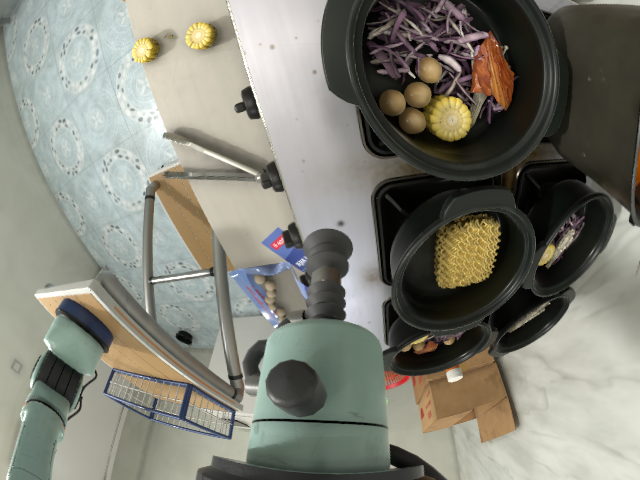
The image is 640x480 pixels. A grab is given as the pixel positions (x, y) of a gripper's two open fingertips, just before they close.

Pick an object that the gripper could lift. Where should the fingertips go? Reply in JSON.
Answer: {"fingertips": [[146, 67], [152, 32]]}

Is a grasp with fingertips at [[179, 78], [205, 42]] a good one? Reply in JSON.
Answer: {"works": false, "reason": "finger_hits_object"}

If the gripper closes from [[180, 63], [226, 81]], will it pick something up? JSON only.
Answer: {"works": false, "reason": "misses"}

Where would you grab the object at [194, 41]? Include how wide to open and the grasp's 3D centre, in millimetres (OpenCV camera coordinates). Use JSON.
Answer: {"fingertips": [[197, 55], [211, 18]], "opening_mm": 62, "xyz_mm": [-170, -299, 255]}

